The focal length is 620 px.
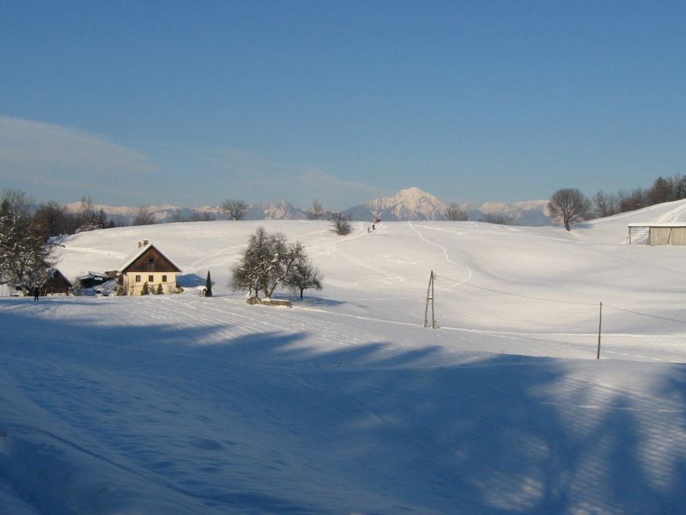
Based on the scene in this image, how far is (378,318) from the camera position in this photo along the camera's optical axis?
156ft

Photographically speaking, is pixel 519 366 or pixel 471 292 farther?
pixel 471 292

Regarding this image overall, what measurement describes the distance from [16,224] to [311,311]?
2586 cm

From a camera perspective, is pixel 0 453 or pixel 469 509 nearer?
pixel 0 453

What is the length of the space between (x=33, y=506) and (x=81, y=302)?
35.5 meters

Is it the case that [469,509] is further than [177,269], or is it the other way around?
[177,269]

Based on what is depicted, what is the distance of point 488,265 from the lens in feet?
255

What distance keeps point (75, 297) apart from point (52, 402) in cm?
3730

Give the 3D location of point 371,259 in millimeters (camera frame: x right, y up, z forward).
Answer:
(3568, -267, 78131)

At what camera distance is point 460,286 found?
215ft

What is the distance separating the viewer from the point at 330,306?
164ft

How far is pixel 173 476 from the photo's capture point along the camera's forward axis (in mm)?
8879

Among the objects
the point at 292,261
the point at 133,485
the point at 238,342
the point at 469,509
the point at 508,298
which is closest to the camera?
the point at 133,485

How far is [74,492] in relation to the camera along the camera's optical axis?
6.99m

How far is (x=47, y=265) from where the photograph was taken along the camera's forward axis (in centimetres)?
5191

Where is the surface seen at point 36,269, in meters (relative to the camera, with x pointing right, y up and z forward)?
(-24.77, -0.95, 50.67)

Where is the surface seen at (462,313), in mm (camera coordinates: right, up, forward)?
(10416, -4863, 53642)

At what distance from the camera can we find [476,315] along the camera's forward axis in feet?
173

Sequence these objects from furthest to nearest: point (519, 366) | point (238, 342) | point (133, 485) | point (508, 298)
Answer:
point (508, 298), point (238, 342), point (519, 366), point (133, 485)

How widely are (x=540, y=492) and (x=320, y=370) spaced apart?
34.2 feet

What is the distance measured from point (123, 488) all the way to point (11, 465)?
1708 millimetres

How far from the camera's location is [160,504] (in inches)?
269

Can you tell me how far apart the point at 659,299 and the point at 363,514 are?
56.2m
